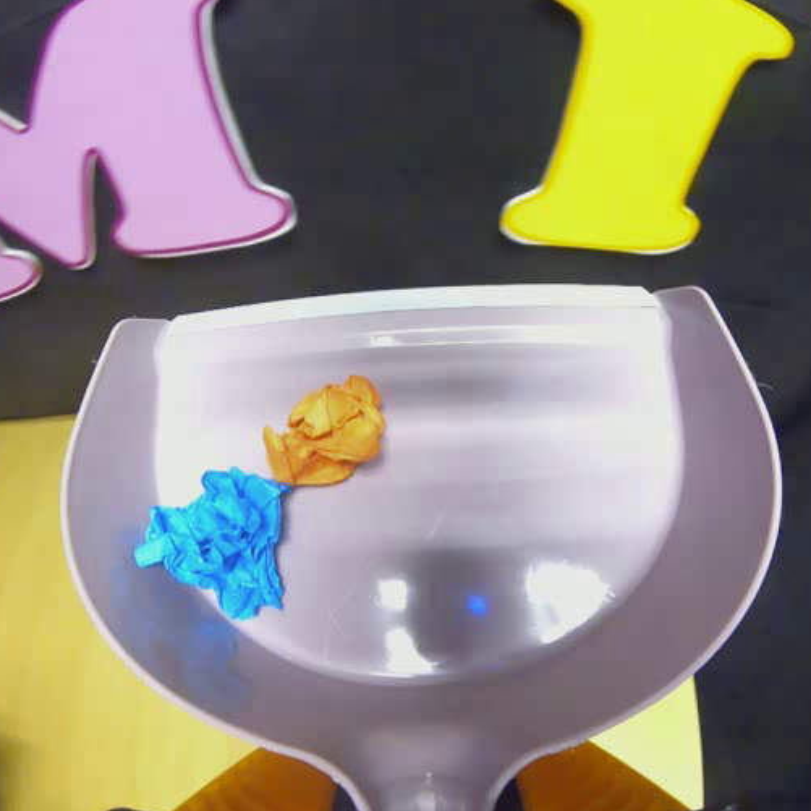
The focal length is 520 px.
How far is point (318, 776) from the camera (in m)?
0.089
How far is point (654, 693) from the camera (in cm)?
9.1
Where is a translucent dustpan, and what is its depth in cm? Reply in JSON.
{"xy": [502, 533], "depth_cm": 14.2}
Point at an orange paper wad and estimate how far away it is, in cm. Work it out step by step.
Pixel: (327, 431)
Endpoints: (269, 465), (380, 409)
Apparent size = √((380 - 269)² + (465 - 409)²) = 124 px
Physical size ≈ 3.8 cm
Distance from the camera = focal length · physical size / apparent size = 520 · 3.8 / 124 = 15.9 cm
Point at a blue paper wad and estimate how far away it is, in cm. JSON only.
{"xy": [220, 541], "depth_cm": 14.3}
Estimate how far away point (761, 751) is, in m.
0.443
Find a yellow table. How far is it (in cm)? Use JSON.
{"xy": [16, 661], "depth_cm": 43.4}
